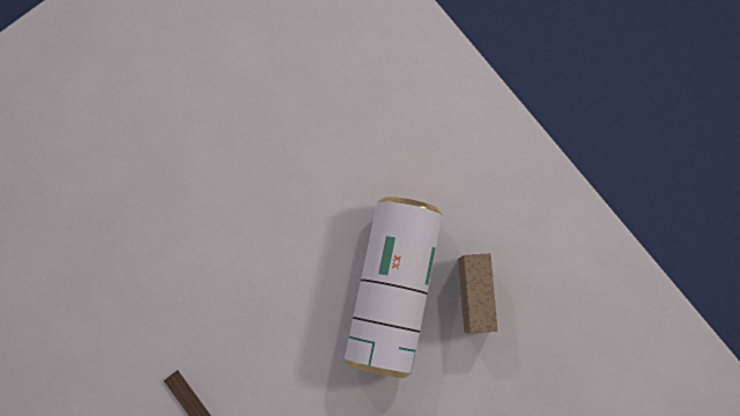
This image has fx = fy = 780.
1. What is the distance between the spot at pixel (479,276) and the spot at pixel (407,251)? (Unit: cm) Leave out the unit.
6
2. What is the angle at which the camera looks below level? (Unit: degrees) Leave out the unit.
82
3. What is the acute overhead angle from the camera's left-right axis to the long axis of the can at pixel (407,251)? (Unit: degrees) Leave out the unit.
78
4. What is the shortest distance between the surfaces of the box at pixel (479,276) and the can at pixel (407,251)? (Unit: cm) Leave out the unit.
2
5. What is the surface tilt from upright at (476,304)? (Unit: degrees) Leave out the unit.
90
